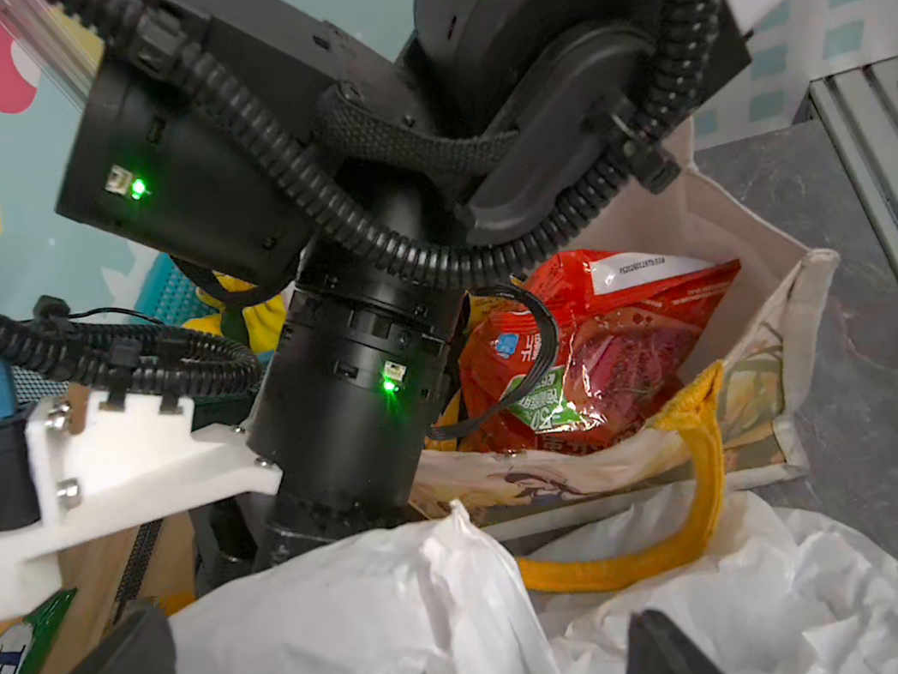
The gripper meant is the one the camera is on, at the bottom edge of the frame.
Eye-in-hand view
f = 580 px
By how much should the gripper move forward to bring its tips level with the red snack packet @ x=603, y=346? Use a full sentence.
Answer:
For the fingertips to be even with the red snack packet @ x=603, y=346, the arm must advance 23.0 centimetres.
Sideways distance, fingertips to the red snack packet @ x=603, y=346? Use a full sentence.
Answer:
The lateral shift required before the jaws line up with the red snack packet @ x=603, y=346 is 12.6 centimetres to the right.
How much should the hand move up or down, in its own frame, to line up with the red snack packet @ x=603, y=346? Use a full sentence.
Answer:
For the arm to point straight at the red snack packet @ x=603, y=346, its up/down shift in the tool frame is 7.7 centimetres down.
